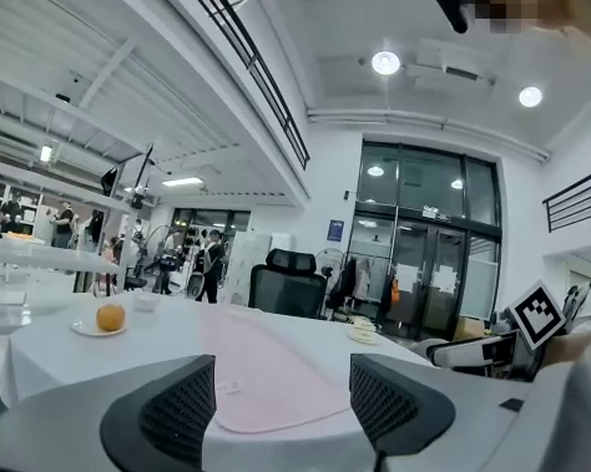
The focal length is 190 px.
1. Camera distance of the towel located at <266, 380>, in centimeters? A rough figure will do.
About 32 centimeters from the camera.
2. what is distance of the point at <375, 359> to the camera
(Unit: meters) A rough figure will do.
Looks like 0.08 meters.
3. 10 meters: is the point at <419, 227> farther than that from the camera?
No
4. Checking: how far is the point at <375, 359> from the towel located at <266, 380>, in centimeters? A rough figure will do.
That's roughly 36 centimeters.
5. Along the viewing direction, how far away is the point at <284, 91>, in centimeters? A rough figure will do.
Approximately 323 centimeters.
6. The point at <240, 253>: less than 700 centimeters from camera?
Yes
